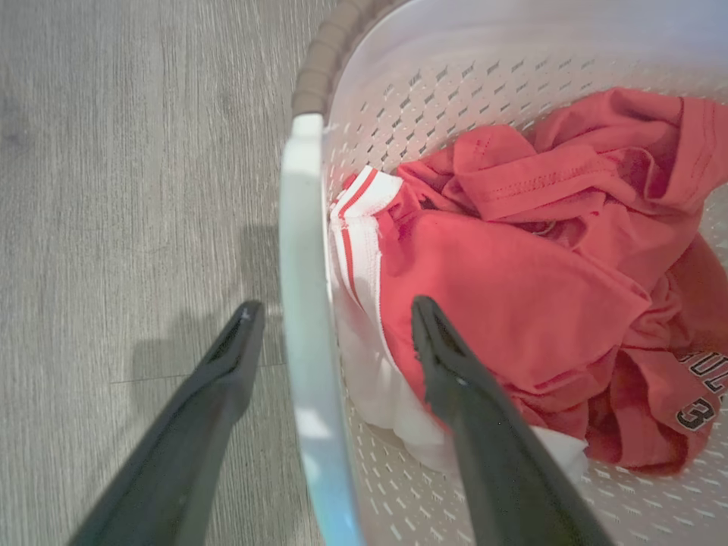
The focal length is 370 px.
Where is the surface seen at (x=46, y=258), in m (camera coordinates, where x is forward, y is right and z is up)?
(0.220, -0.198, 0.009)

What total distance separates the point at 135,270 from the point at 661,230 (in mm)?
316

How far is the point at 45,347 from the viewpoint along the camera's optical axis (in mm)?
216

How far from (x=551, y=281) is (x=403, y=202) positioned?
0.089 m

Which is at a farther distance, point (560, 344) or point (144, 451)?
point (560, 344)

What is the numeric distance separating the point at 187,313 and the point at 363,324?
12.3 centimetres

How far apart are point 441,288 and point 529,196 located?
0.068 metres

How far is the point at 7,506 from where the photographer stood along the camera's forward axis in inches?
8.12

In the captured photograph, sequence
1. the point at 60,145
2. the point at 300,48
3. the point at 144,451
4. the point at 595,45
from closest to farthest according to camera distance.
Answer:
the point at 144,451 < the point at 595,45 < the point at 60,145 < the point at 300,48

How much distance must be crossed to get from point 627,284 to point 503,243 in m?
0.065

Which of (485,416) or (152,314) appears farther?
(152,314)

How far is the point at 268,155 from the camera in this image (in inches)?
9.81

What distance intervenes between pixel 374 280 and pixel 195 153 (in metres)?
0.157

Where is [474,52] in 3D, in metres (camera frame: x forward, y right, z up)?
(0.158, 0.047, 0.095)

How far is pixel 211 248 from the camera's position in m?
0.238

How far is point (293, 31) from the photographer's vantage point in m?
0.260

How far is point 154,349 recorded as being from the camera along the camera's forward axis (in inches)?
8.96

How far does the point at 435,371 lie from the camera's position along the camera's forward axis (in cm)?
8.3

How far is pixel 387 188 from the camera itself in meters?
0.190

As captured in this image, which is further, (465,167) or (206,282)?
(206,282)

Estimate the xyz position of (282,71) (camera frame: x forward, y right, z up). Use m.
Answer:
(0.256, -0.058, 0.142)

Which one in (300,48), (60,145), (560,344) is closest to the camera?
(560,344)

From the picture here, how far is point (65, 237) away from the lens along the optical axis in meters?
0.222
